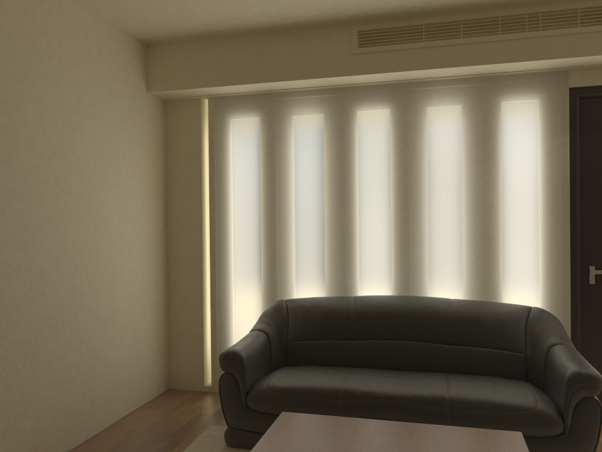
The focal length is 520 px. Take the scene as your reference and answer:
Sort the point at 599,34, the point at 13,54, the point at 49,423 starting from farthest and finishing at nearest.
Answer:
the point at 599,34 → the point at 49,423 → the point at 13,54

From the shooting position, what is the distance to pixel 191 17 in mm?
3820

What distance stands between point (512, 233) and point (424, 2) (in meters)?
1.80

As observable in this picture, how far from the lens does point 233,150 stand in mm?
4514

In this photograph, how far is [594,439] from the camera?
9.50 ft

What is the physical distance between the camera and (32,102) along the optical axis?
10.3ft

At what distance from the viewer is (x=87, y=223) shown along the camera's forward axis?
3.64m

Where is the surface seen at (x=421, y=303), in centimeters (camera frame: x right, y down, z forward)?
(88, 57, 382)

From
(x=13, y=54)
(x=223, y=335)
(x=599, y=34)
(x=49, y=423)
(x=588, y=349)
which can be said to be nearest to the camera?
(x=13, y=54)

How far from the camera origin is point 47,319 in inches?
128

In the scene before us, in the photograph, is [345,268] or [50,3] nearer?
[50,3]

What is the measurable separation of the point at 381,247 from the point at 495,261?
2.87 ft

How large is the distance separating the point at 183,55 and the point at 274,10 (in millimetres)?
1000

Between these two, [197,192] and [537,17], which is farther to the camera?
[197,192]

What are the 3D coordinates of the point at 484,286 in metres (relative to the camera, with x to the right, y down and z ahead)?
(1.41, 0.46, 4.00)

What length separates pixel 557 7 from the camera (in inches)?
141

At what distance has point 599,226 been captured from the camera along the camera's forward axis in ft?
12.6

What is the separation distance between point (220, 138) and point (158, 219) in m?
0.89

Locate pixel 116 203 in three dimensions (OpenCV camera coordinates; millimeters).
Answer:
(-1406, -172, 3965)

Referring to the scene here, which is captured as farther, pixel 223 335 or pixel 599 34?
pixel 223 335

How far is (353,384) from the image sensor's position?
331 cm

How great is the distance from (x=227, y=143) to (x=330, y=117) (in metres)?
0.93

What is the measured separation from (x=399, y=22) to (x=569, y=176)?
5.59ft
